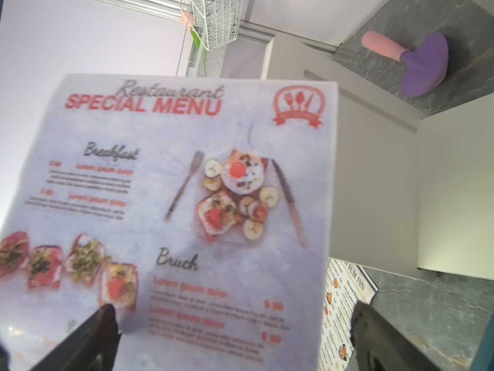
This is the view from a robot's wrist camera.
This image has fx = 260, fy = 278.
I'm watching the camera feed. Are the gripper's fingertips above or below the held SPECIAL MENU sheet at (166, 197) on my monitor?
below

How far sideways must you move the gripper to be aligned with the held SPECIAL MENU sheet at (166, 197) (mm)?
27 millimetres left

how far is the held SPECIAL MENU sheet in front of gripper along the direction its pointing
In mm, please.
24 millimetres

